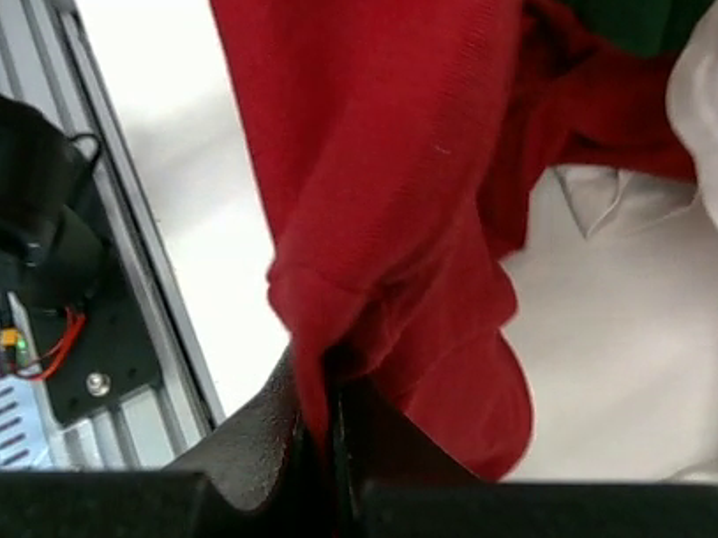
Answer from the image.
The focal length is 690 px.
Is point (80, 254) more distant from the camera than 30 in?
Nope
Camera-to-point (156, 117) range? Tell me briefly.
Roughly 20.0 in.
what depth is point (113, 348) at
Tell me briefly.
16.5 in or so.
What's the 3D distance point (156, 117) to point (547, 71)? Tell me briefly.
Approximately 11.0 in.
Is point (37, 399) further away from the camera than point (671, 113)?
Yep
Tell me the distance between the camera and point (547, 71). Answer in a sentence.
Its depth is about 17.5 in.
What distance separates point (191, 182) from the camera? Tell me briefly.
About 18.8 in from the camera.
